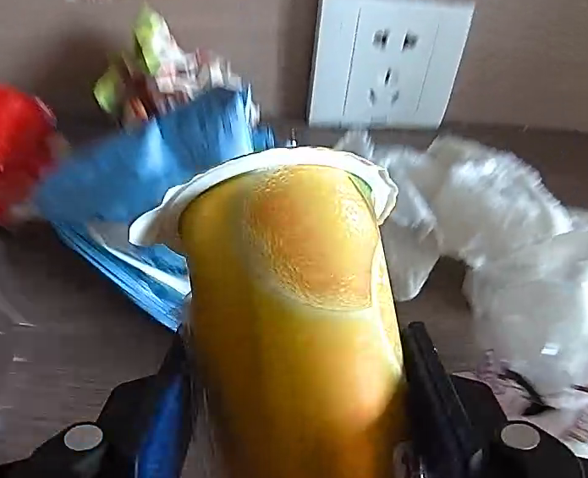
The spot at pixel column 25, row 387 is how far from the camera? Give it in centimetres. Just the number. 17.9
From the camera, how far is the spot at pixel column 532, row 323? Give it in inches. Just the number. 5.2
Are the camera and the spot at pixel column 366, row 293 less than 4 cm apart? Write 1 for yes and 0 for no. 0
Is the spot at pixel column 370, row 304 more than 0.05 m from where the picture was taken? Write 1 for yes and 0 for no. 1
